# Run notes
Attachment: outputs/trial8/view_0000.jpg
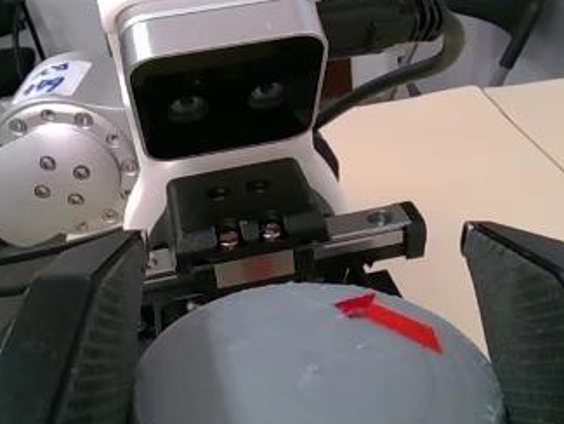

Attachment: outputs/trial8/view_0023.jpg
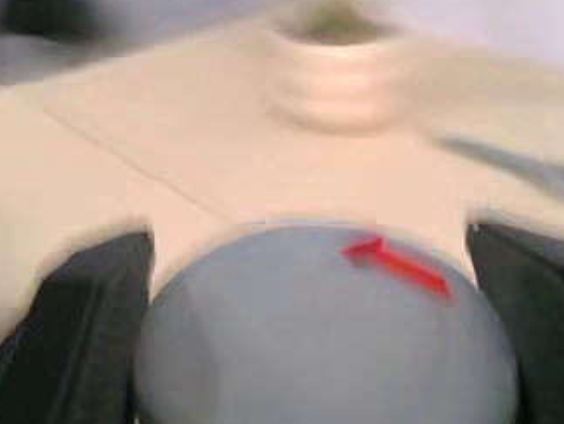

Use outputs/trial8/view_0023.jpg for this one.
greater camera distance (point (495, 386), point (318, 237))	point (318, 237)
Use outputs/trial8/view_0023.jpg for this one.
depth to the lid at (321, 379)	7.7 cm
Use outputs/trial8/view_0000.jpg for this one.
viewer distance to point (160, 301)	16.7 cm
